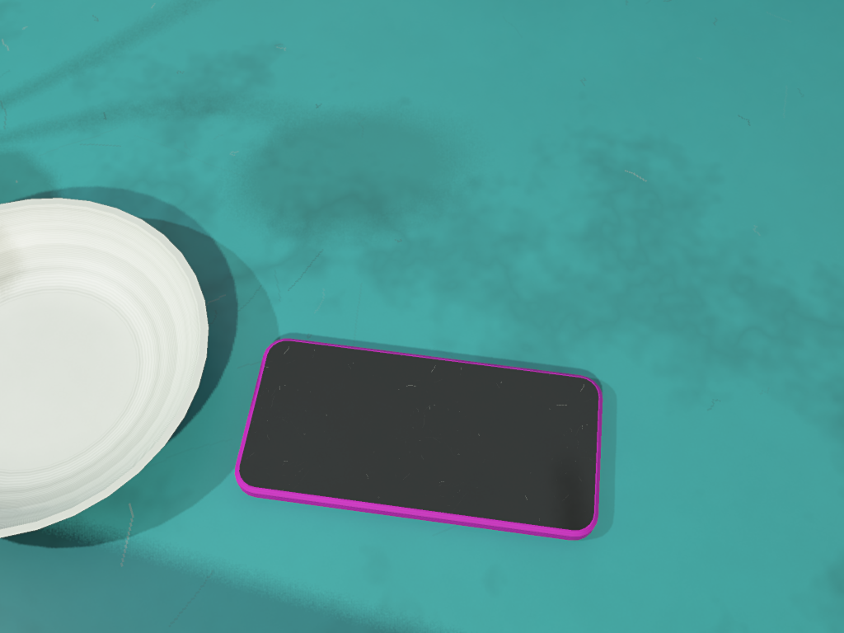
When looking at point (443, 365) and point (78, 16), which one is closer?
point (443, 365)

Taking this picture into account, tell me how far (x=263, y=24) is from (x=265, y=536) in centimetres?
28.0

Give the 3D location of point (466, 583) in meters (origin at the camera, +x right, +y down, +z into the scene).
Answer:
(0.017, 0.100, 0.335)

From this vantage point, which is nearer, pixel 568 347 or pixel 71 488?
pixel 71 488

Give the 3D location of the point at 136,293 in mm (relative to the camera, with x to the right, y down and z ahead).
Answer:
(-123, -10, 385)

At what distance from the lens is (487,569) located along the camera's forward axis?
1.107 ft

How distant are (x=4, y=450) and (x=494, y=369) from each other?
7.83 inches

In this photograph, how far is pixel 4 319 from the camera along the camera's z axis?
0.38 meters

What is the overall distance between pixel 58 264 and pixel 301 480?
0.15 m

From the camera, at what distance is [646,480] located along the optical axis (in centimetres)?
35.6

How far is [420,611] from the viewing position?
12.97 inches

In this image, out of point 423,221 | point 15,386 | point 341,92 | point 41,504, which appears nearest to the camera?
point 41,504

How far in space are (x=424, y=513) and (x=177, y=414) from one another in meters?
0.10

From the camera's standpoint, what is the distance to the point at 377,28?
48.1 cm

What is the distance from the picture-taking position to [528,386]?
1.203 feet

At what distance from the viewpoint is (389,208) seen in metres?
0.42

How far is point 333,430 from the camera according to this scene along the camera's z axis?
35.6 cm
